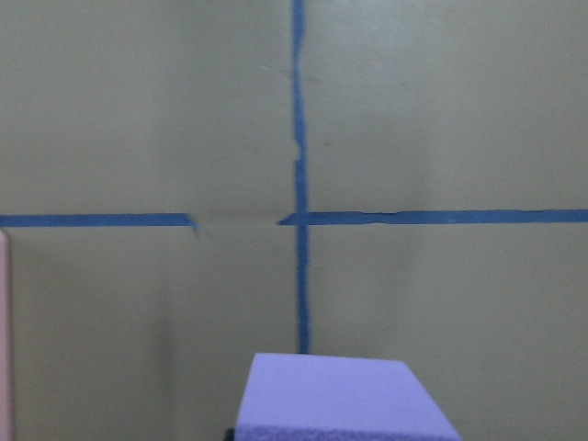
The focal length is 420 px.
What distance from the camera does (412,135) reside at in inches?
12.69

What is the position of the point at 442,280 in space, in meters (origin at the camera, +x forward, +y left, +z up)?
(0.319, -0.110, -0.046)

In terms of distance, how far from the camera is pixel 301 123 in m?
0.329

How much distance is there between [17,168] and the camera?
347mm

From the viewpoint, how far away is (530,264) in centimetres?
31.4

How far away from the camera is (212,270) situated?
0.333 metres

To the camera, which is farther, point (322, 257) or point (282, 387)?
point (322, 257)

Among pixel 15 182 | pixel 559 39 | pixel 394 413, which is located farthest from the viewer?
pixel 15 182

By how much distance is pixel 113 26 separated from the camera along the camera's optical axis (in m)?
0.342

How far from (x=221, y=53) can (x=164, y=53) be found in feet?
0.152

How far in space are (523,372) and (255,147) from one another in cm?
26.2

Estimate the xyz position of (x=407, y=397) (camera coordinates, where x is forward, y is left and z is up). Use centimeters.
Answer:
(14.6, -3.9, -6.1)

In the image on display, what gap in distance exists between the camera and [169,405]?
1.097 ft

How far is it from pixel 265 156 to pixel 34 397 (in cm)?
27.0

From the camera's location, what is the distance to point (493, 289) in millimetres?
316

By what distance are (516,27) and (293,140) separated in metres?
0.187

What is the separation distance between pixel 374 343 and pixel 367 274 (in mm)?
52

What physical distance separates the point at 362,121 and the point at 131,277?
0.716 ft

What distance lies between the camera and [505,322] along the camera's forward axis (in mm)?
315

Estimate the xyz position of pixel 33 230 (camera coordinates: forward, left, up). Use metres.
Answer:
(0.345, 0.213, -0.009)

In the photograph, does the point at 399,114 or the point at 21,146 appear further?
the point at 21,146

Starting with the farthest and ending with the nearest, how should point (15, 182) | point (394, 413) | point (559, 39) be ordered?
point (15, 182)
point (559, 39)
point (394, 413)
